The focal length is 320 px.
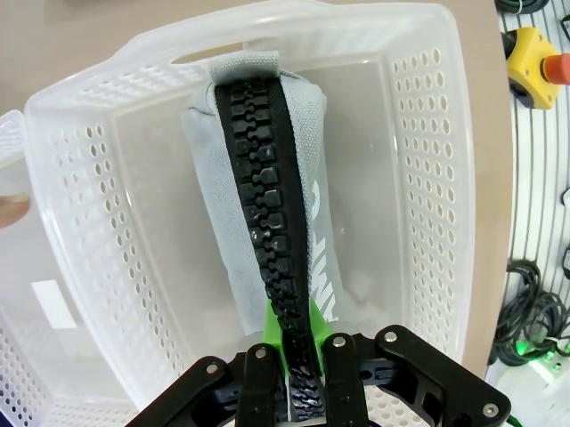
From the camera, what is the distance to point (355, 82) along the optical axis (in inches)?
7.54

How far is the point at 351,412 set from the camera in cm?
7.2

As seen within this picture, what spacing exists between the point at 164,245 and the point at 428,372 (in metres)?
0.19

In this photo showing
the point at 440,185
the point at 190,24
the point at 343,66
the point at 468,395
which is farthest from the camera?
the point at 343,66

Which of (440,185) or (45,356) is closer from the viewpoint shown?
(440,185)

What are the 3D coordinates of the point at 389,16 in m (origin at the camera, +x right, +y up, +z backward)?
(0.047, 0.092, -0.122)

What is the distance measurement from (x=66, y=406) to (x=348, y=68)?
1.405ft

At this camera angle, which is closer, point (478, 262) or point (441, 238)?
point (441, 238)

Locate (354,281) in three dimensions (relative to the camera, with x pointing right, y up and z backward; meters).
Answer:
(0.051, -0.047, -0.234)

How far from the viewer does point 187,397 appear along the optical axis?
0.09 meters

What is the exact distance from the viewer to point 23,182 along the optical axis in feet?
0.65

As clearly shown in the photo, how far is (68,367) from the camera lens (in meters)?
0.26

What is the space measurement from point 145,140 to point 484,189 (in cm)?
24.9

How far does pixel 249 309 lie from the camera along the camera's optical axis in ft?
0.62

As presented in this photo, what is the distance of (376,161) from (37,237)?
0.27 metres

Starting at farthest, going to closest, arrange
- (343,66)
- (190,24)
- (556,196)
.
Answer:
(556,196) > (343,66) > (190,24)

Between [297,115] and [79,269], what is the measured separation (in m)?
0.14

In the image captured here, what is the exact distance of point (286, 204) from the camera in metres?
0.11

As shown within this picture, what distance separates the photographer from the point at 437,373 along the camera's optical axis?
0.08m

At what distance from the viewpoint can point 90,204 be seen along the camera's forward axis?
167 millimetres

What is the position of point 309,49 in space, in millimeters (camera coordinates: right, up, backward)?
(13, 94, -164)

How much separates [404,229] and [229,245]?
12.6cm

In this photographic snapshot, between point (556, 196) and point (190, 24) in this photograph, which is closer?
point (190, 24)
